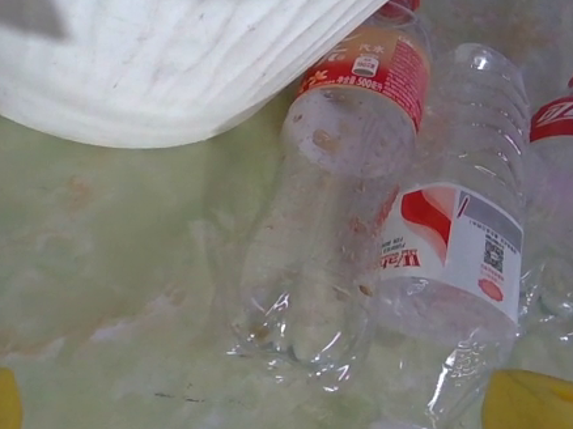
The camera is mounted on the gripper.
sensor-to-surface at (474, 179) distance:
0.237m
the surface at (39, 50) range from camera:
0.150m
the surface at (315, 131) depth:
0.221m
